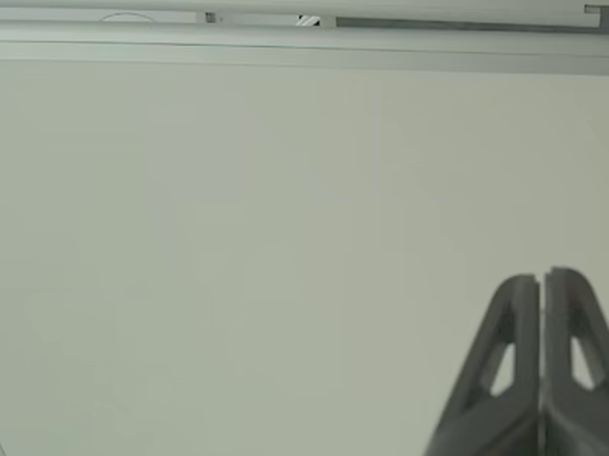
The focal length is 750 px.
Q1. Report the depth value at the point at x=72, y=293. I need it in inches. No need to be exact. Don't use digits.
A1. thirty-nine inches

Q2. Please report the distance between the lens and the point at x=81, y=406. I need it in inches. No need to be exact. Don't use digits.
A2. forty-three inches

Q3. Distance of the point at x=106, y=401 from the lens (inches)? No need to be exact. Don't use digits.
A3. forty-two inches

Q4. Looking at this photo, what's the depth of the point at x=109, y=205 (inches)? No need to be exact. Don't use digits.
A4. thirty-six inches

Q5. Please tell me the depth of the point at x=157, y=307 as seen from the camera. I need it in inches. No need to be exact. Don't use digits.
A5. thirty-eight inches

